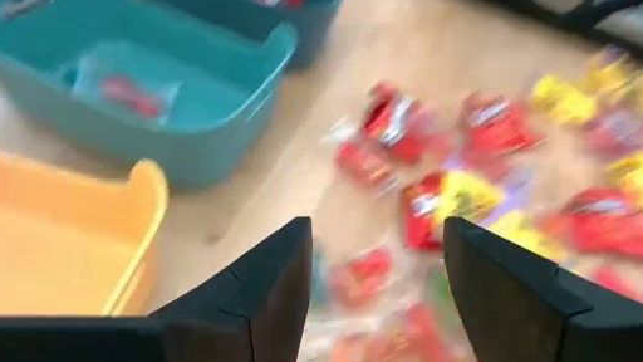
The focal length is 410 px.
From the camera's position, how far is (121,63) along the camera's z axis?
1.197ft

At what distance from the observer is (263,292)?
68 mm

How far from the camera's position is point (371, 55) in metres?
0.46

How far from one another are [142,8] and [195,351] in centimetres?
37.6

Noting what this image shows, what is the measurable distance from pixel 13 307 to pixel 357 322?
197mm

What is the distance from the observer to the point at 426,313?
270 mm

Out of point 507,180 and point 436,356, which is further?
point 507,180

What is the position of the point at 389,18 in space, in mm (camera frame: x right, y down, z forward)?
(90, -213, 521)

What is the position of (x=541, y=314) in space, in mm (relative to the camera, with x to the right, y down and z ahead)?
(34, 21, 62)

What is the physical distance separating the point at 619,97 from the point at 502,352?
0.56 metres

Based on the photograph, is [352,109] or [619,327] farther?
[352,109]

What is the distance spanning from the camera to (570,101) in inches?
18.18

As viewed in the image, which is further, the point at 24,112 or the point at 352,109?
the point at 352,109

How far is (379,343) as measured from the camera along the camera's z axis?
25.3cm

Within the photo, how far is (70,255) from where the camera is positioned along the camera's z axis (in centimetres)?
25.7

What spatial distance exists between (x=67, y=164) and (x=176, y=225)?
0.311 ft

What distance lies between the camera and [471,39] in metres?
0.53

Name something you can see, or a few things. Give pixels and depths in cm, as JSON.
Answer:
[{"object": "candy", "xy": [475, 181], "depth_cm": 34.0}]
